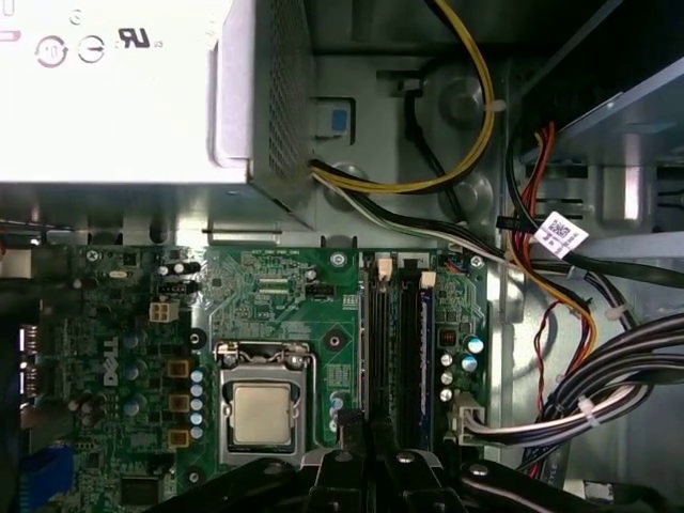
(1) How far off is pixel (255, 384) from whoever took this picture? I need it in m.
Solution: Approx. 0.219 metres
(2) How far into the scene is pixel (550, 451), counting from the camera? I need it in m.
Solution: Approx. 0.165 metres
(3) How far back from the lens is pixel (159, 364)? I need it in m.
Solution: Approx. 0.226 metres
(4) How far away does pixel (566, 358) sit from the point where this was shot? I need it in m.
Solution: Approx. 0.235 metres
(5) dist pixel (255, 384) to pixel (231, 145)? I need it in m.
Solution: Approx. 0.162 metres
(6) Need the closer of pixel (231, 145) and pixel (504, 268) to the camera.
Solution: Pixel (231, 145)
